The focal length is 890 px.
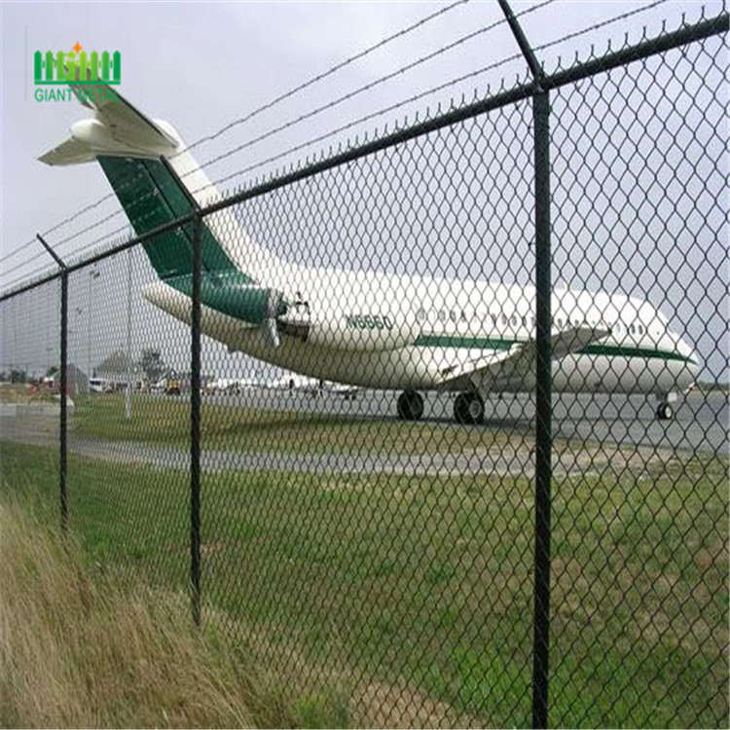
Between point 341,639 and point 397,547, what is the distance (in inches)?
97.3

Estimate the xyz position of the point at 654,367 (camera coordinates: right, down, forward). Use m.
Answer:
(4.66, 0.04, 14.37)

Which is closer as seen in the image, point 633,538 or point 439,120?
point 439,120

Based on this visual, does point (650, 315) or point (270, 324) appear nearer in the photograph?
point (650, 315)

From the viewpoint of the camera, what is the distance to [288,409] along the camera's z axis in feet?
17.3

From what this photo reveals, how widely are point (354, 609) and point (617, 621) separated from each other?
164cm

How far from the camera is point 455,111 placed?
336 cm

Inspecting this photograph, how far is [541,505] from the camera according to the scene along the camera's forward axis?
9.87ft

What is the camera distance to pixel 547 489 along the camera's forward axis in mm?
2955

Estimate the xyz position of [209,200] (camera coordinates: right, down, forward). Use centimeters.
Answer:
(-105, -110, 602)

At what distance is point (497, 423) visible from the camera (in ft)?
19.2

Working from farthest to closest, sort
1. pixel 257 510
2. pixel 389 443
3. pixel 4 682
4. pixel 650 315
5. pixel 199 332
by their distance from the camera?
1. pixel 257 510
2. pixel 389 443
3. pixel 199 332
4. pixel 4 682
5. pixel 650 315

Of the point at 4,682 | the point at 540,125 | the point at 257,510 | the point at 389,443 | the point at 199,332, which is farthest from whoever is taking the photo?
the point at 257,510

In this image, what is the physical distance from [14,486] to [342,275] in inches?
248

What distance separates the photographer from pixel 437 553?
6219 millimetres

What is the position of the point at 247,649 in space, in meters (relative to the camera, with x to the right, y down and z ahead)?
(-0.60, 1.45, 4.56)

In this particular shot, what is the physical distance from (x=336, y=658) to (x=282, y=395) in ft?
4.86

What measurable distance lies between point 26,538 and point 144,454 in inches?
40.6

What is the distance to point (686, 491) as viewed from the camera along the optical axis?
9.55 meters

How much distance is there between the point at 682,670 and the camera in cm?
428

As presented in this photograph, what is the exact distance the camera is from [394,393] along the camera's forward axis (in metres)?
6.32

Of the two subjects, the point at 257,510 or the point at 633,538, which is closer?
the point at 633,538

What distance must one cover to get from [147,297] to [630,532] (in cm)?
422
